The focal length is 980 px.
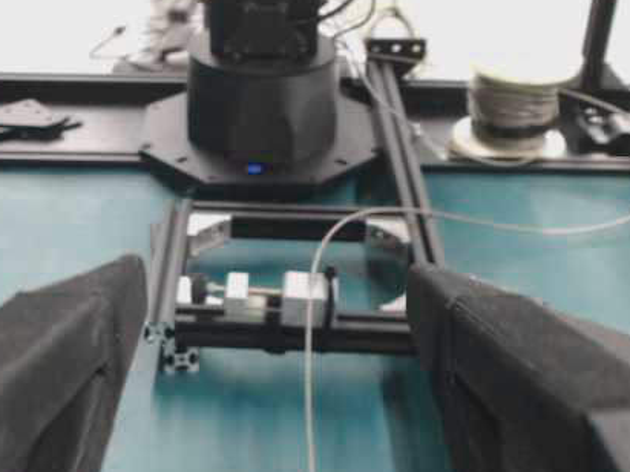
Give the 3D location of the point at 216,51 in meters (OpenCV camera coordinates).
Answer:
(-0.074, -0.140, 0.735)

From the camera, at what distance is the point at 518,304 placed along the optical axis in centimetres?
13.6

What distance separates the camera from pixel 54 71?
95.1 centimetres

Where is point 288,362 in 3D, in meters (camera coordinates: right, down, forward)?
(-0.016, 0.077, 0.596)

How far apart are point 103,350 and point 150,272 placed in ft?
1.572

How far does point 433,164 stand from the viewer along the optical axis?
81.5 cm

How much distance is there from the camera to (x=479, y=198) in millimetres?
784

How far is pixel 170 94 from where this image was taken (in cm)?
90.0

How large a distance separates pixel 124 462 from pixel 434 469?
16.5 cm

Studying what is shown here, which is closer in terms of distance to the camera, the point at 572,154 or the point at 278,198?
the point at 278,198

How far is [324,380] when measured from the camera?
22.96 inches

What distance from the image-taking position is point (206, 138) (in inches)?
30.35

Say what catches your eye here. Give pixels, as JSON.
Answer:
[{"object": "wire spool", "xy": [511, 94]}]

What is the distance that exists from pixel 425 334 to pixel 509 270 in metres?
0.555

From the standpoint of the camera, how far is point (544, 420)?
10.9cm

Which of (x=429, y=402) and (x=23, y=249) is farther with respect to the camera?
(x=23, y=249)

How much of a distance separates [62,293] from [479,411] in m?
0.062

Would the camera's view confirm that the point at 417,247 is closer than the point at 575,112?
Yes
